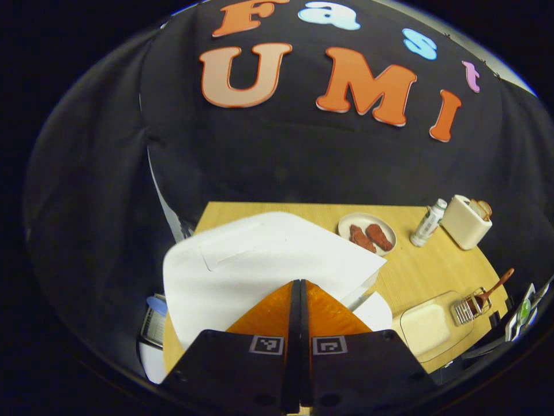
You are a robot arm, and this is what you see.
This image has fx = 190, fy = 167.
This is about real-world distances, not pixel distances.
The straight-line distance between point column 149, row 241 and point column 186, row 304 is 78 centimeters.
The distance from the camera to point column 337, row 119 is 53 centimeters.
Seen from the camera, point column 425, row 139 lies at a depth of 54 centimeters.
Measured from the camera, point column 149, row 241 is 72 centimeters away.
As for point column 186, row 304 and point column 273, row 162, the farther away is point column 273, row 162.
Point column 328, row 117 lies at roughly 53 centimeters from the camera.
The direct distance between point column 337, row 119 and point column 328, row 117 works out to 4 centimeters.
